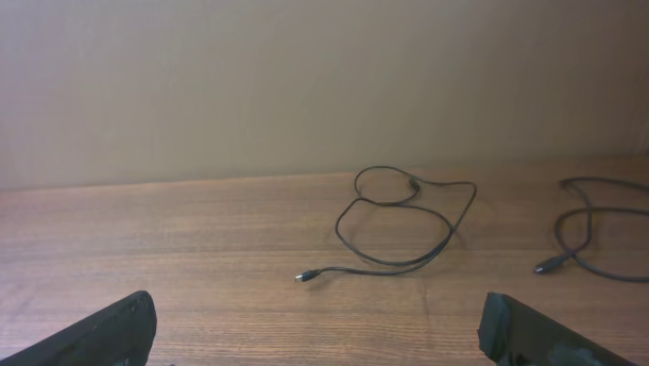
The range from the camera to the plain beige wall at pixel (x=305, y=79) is 572mm.
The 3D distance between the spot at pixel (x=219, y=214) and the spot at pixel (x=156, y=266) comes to 126mm.
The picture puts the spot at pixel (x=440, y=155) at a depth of 615mm.
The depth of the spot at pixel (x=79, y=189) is 670mm.
